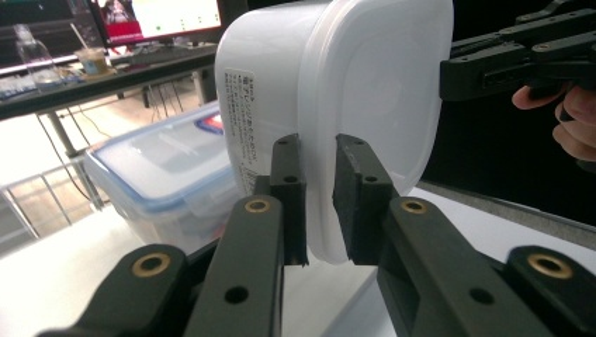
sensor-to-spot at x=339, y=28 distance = 108 mm
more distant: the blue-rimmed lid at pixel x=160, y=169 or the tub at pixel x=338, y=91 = the blue-rimmed lid
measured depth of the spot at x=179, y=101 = 2367 mm
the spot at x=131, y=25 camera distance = 1442 mm
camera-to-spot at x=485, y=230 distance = 491 mm
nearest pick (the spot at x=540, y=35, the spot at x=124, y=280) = the spot at x=124, y=280
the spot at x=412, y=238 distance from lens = 65 mm
